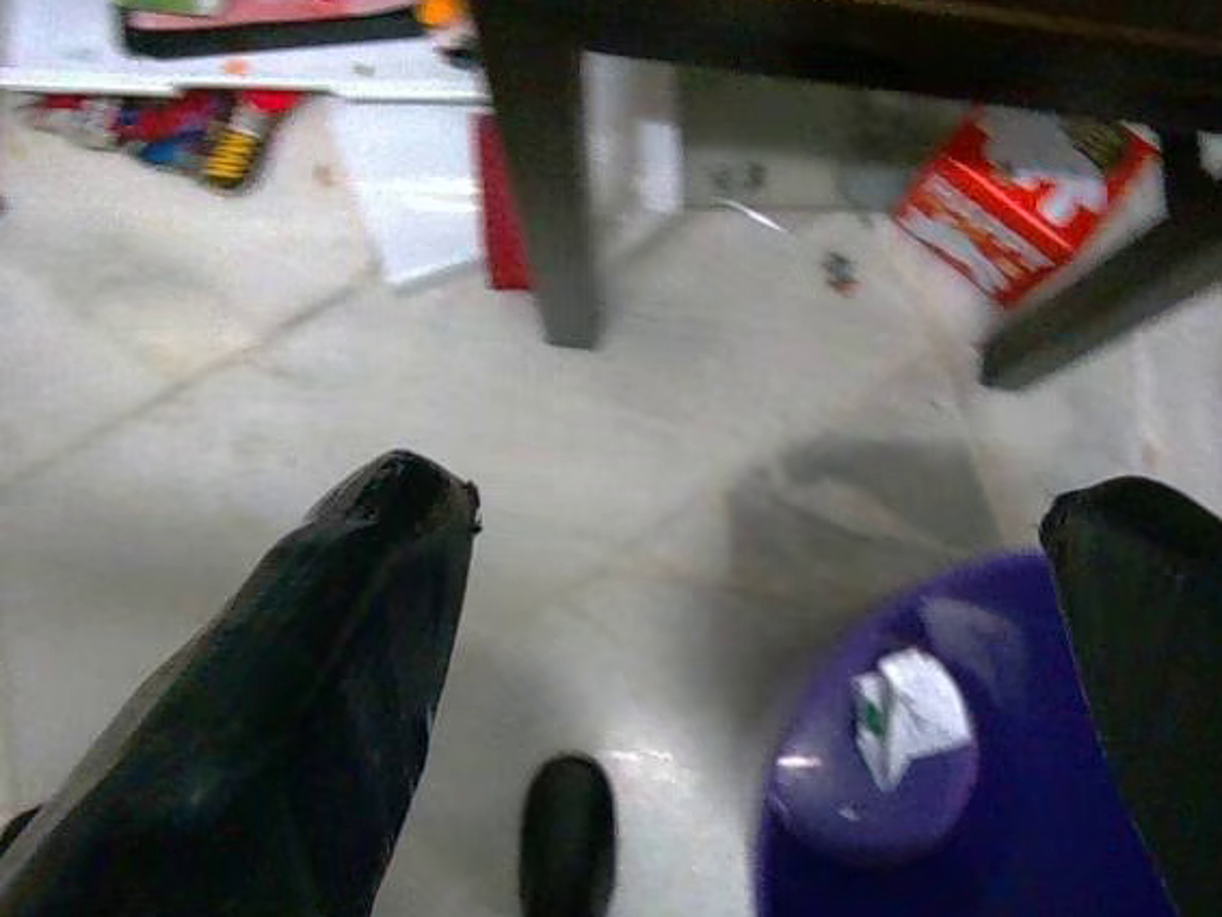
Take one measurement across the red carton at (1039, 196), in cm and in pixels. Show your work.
True span ≈ 11.4 cm
Edge pixels: (959, 133), (1088, 235)
Span in pixels = √((1088 − 959)² + (235 − 133)²) = 164 px
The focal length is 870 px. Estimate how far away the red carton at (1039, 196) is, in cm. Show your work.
Distance from the camera = focal length × true span ÷ span in pixels = 870 × 11.4 ÷ 164 = 60.5 cm
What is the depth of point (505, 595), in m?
0.634
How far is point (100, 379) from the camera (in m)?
0.628
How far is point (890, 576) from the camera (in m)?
0.658
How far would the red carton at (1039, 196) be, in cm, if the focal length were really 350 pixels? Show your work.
Distance from the camera = focal length × true span ÷ span in pixels = 350 × 11.4 ÷ 164 = 24.3 cm
